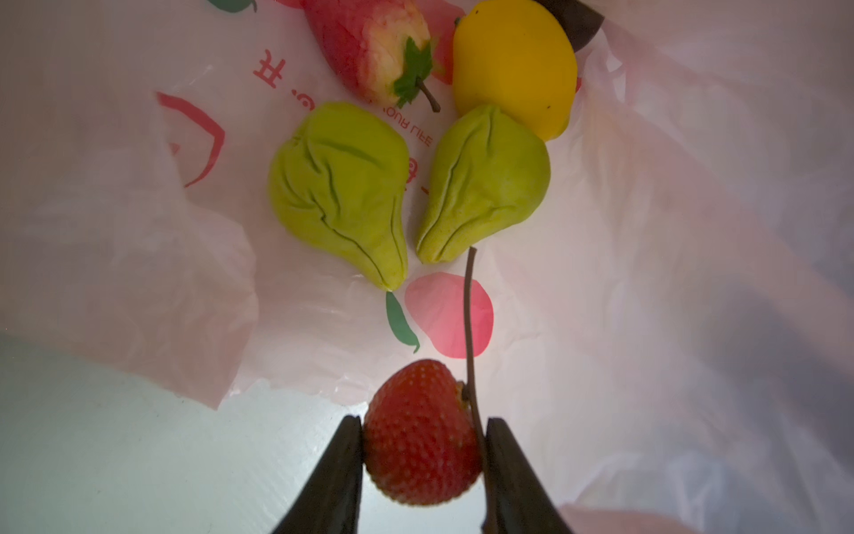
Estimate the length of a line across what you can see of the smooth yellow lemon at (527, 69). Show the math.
Actual span ≈ 7.2 cm
Edge pixels: (454, 69), (577, 70)
Span in the image = sqrt((577 - 454)^2 + (70 - 69)^2) = 123 px
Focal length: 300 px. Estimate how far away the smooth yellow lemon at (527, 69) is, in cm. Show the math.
Depth = focal length * actual span / span in the image = 300 * 7.2 / 123 = 17.6 cm
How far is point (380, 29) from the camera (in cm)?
14.6
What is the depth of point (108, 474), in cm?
13.9
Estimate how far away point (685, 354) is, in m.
0.30
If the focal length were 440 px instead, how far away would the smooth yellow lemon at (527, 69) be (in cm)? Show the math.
Depth = focal length * actual span / span in the image = 440 * 7.2 / 123 = 25.8 cm
